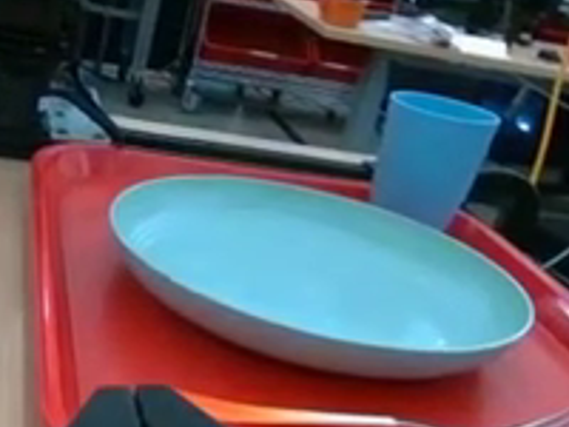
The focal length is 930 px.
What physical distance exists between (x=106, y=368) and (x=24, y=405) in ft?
0.178

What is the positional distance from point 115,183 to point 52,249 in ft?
0.593

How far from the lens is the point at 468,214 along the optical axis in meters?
0.755

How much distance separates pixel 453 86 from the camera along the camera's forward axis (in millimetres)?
3278

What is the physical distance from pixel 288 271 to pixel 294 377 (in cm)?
13.0

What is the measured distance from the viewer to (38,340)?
1.341 feet

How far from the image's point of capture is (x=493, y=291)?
58.9 cm

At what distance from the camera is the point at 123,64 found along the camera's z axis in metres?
4.200

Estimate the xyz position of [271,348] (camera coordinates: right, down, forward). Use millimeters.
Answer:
(-8, 67, 465)

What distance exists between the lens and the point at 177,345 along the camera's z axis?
47.8 cm

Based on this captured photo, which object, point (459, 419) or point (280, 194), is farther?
point (280, 194)

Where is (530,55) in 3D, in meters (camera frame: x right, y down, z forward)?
(0.624, -0.416, 2.733)

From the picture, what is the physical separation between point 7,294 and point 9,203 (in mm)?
144

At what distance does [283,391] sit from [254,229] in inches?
7.24

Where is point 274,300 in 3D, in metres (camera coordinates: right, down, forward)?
(-0.008, 0.052, 0.564)

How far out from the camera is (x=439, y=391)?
20.18 inches

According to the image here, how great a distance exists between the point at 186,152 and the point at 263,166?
2.71 inches

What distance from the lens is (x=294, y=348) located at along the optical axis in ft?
1.512

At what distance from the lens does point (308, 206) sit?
0.662 m
